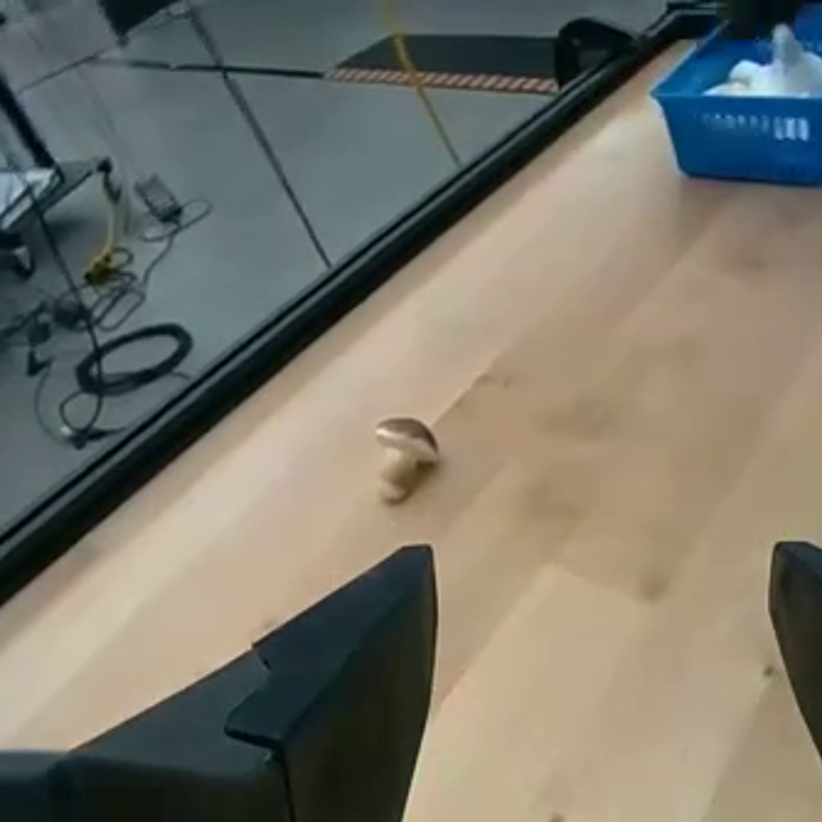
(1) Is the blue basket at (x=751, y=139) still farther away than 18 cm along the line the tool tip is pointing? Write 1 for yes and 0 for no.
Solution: 1
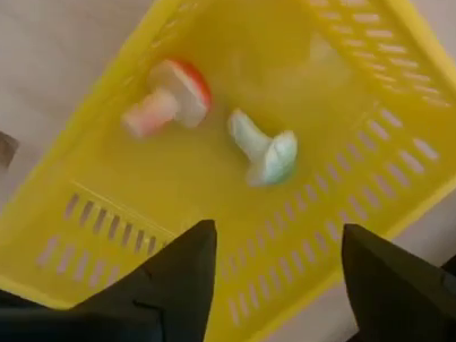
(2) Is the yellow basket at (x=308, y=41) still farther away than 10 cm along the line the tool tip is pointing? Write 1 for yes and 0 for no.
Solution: 0
